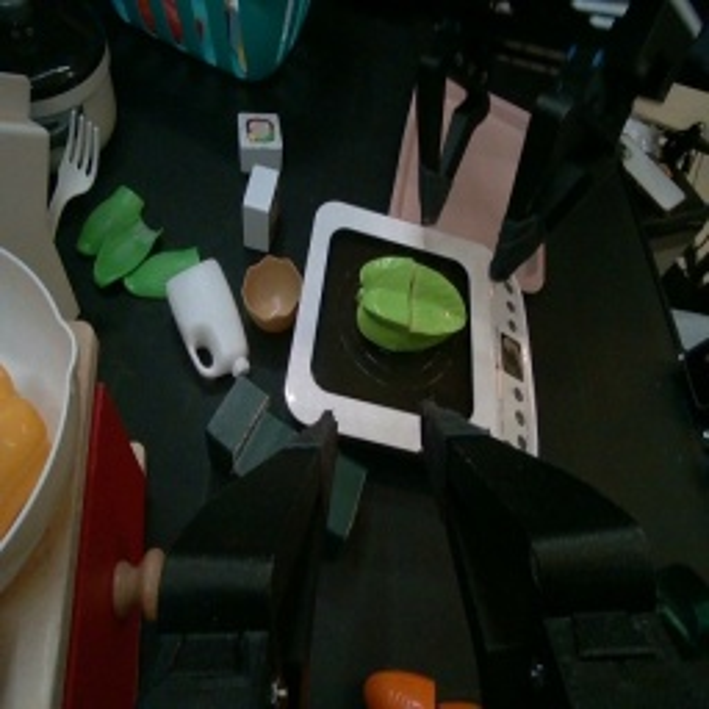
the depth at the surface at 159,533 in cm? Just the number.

30

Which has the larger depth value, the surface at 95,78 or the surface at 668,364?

surface at 668,364

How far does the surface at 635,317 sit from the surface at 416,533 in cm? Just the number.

34

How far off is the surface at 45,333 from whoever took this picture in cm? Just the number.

18

